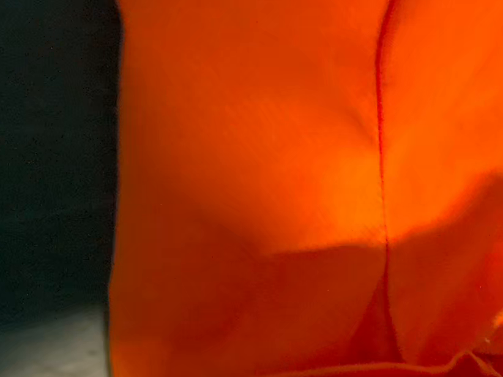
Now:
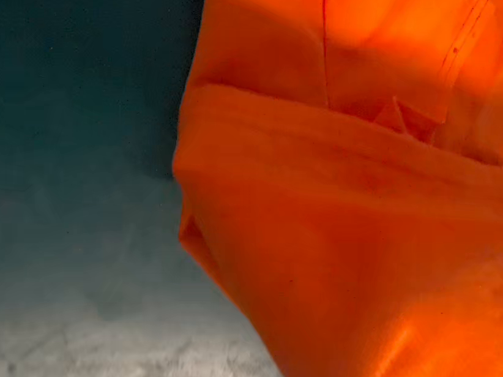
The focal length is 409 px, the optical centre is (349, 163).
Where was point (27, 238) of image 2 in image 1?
out of view
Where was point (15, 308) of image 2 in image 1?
out of view
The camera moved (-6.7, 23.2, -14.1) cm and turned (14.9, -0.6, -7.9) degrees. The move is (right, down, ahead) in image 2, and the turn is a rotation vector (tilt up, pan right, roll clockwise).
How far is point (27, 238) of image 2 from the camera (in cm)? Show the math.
Match in image 1: out of view, so can't triangulate
Depth by eye ≈ 16.1 cm
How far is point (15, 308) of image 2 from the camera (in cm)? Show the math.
Match in image 1: out of view, so can't triangulate
Depth by eye ≈ 16.2 cm
